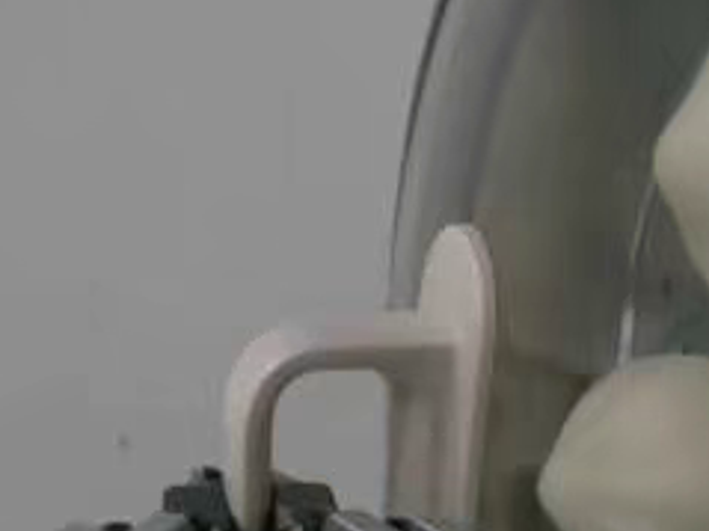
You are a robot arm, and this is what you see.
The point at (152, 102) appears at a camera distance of 0.467 m.
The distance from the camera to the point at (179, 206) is 0.474 m.
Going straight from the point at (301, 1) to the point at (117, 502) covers 0.265 m.
